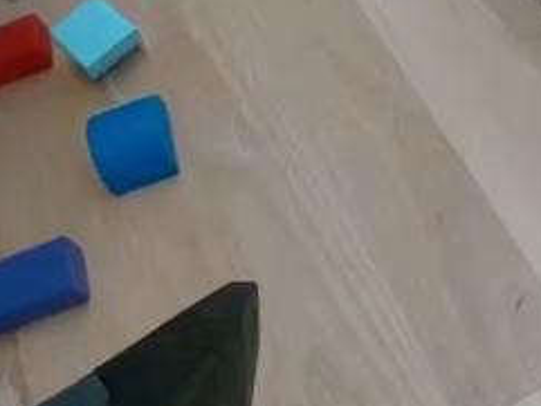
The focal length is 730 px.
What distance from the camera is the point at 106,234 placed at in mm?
311

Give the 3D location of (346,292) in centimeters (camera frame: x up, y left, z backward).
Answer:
(-3.3, -2.9, -26.6)

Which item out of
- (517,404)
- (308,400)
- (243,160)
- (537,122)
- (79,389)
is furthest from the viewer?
(243,160)

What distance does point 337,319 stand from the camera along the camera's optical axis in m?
0.263

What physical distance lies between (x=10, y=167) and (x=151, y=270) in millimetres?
96

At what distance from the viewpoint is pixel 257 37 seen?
0.337 metres

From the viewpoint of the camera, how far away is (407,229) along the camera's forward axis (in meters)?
0.270

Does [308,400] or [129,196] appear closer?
[308,400]

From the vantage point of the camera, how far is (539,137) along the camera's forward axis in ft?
0.888

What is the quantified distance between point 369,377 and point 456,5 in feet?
0.545

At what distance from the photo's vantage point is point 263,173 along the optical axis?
301mm

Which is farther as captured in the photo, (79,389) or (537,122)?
(537,122)

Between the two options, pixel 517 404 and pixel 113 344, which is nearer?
pixel 517 404

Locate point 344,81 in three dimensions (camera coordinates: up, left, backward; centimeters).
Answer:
(5.2, -3.2, -31.0)

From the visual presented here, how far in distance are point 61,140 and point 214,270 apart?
106 millimetres

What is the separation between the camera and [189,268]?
0.292 meters

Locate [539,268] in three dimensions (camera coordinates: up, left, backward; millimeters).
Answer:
(-23, -95, -248)

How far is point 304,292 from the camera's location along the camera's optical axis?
0.891 ft

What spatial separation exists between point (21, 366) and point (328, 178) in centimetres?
14.0

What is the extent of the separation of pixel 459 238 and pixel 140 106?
144 millimetres

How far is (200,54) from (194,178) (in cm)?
6.6

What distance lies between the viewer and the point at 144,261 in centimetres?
29.9

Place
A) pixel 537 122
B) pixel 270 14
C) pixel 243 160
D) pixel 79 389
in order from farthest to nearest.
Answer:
pixel 270 14
pixel 243 160
pixel 537 122
pixel 79 389
